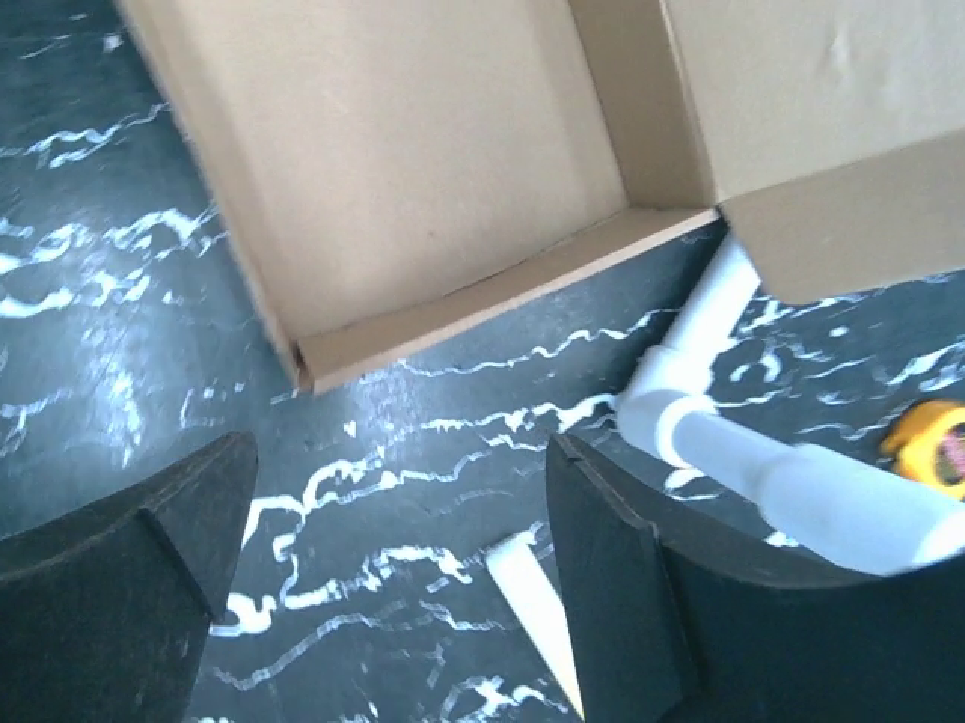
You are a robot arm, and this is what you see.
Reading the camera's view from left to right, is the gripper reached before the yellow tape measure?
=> Yes
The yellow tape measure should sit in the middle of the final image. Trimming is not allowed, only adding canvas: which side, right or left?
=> Right
